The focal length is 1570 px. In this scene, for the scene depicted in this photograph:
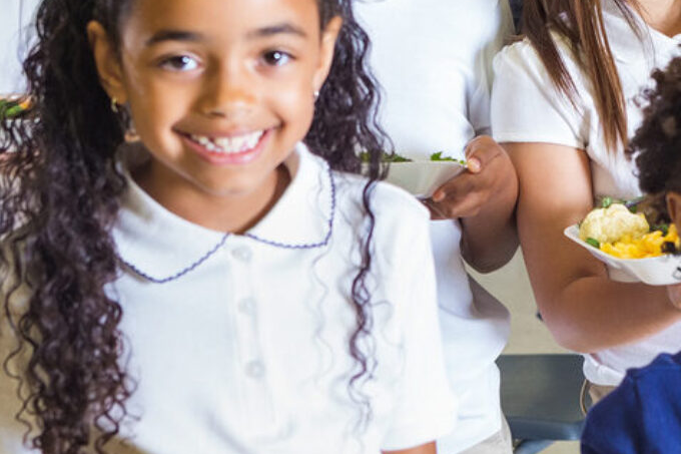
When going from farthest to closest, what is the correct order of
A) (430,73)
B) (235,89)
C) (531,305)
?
(531,305)
(430,73)
(235,89)

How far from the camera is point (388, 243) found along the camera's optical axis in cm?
125

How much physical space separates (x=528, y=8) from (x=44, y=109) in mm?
663

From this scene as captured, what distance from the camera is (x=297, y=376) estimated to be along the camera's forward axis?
47.4 inches

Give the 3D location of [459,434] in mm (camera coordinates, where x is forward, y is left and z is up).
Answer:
(1602, -120, -210)

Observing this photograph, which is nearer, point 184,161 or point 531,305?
point 184,161

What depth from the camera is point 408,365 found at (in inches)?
49.0

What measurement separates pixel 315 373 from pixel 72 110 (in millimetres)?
287

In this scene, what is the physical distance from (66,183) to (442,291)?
52 cm

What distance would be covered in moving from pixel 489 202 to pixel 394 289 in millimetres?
437

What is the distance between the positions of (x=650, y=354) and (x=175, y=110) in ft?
2.32

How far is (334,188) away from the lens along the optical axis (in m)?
1.26

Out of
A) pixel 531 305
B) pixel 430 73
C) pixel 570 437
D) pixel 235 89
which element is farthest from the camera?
pixel 531 305

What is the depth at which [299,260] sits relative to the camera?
4.01ft

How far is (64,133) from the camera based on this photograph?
1250 mm

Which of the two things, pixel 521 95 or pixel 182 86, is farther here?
pixel 521 95

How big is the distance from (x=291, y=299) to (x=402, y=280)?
0.31ft

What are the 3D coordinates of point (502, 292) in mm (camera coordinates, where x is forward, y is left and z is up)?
(4377, -447, -180)

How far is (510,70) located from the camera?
5.43ft

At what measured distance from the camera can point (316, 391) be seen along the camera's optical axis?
121 cm

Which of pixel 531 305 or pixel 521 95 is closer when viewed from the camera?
pixel 521 95

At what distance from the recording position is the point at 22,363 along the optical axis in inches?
47.7

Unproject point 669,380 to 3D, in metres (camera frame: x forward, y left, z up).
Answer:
(1.20, -0.25, -0.12)
